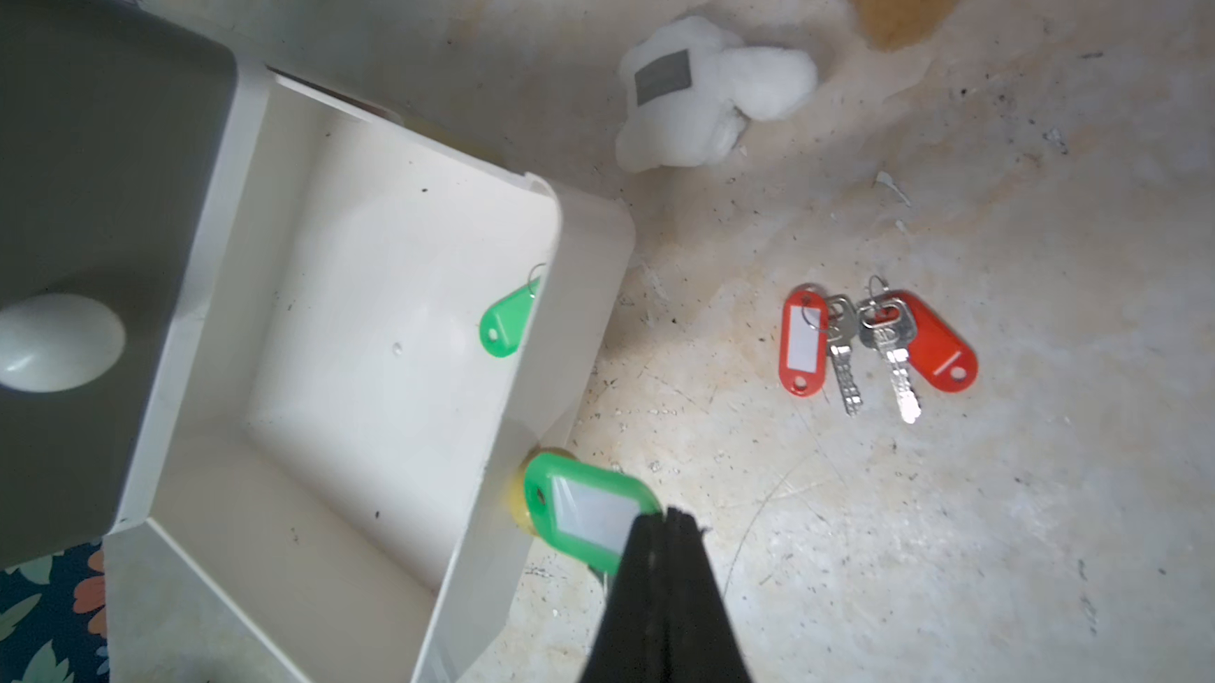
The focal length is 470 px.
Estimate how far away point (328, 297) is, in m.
0.248
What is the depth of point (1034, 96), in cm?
20.1
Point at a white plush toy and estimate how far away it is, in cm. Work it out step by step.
Location: (692, 75)
Edge pixels: (628, 98), (817, 78)
Span in the image = sqrt((817 - 628)**2 + (98 - 78)**2) = 190 px
True span ~ 8.9 cm
Distance from the camera = focal length * true span / span in the image = 470 * 8.9 / 190 = 22.0 cm
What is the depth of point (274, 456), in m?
0.262
